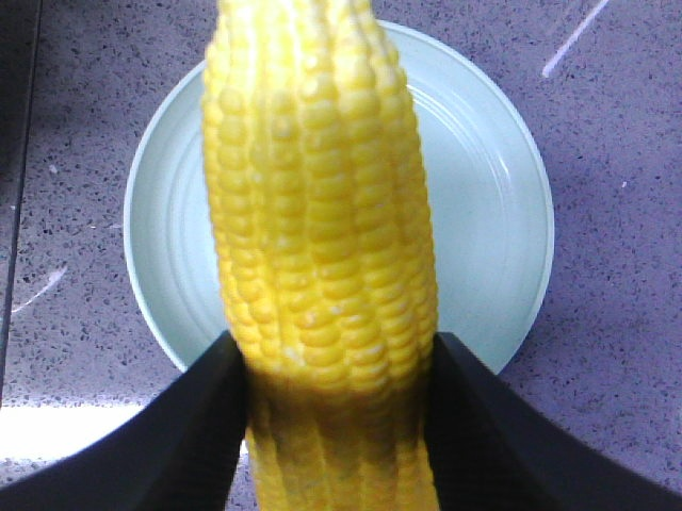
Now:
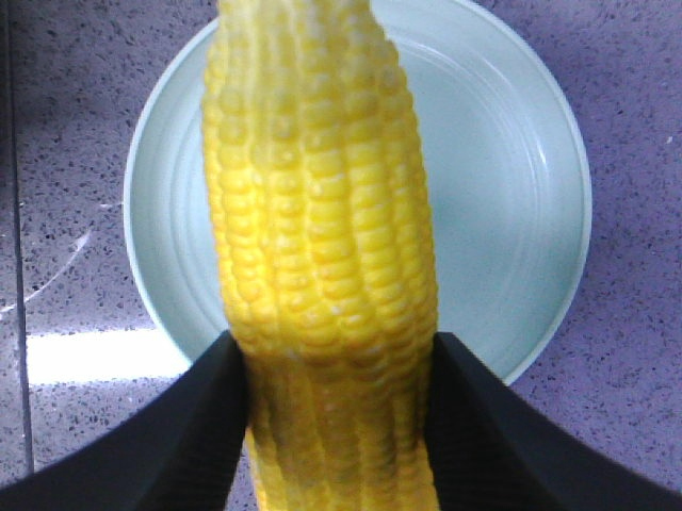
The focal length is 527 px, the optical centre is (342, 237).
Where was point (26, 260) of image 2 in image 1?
[20, 252]
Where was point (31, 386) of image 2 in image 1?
[7, 379]
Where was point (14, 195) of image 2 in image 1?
[19, 190]
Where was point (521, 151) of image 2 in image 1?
[493, 182]
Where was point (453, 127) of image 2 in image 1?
[432, 157]
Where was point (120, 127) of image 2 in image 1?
[128, 136]
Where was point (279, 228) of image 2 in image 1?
moved
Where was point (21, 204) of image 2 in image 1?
[25, 200]
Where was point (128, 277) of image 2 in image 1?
[118, 275]
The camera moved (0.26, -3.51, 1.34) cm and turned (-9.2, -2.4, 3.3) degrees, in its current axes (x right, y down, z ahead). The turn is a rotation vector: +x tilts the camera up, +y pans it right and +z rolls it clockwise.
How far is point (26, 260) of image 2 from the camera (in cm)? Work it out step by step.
Same point in image 1: (20, 252)
Lens distortion: small
Without the rotation = (20, 252) rotated by (9.2, 2.4, -3.3) degrees = (47, 185)
Disparity in y = 185 − 260 = -75 px
Pixels from centre = 185 − 237 = -52 px
Depth = (focal length × move down − pixels from centre × move ahead) / disparity = (527 × (-3.51) − (-52) × 1.34) / (-75) = (-1849.77 − (-69.68)) / (-75) = -1780.09 / (-75) = 23.7 cm
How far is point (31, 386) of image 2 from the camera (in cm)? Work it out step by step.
Same point in image 1: (7, 379)
Lens distortion: small
Without the rotation = (7, 379) rotated by (9.2, 2.4, -3.3) degrees = (53, 306)
Disparity in y = 306 − 386 = -80 px
Pixels from centre = 306 − 237 = 69 px
Depth = (focal length × move down − pixels from centre × move ahead) / disparity = (527 × (-3.51) − 69 × 1.34) / (-80) = (-1849.77 − 92.46) / (-80) = -1942.23 / (-80) = 24.3 cm
